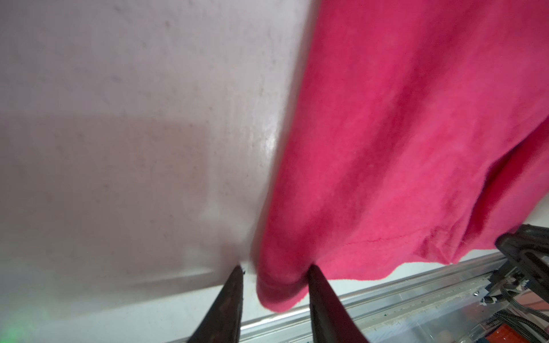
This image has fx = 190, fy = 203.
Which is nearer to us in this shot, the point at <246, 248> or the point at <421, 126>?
The point at <421, 126>
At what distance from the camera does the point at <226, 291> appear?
3.0 inches
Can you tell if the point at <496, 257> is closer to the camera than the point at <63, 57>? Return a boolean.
False
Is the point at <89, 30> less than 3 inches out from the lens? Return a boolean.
True
